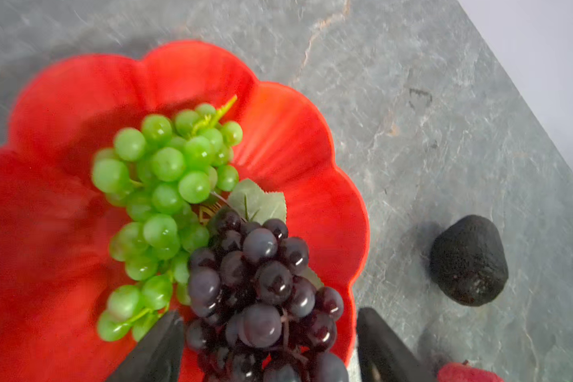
- Would pulling the green leaf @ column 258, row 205 toward the avocado mean dragging it to the left in the image? Format: JSON
- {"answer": "no"}
- Making a two-panel strip of the green leaf and the avocado arranged as they are in the photo, which panel goes on the left, the green leaf or the avocado? Format: JSON
- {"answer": "the green leaf"}
- Where would you grab the red flower-shaped fruit bowl @ column 21, row 274, its right or left side, to pull it out toward the nearest side edge of the image? Format: JSON
- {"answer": "left"}
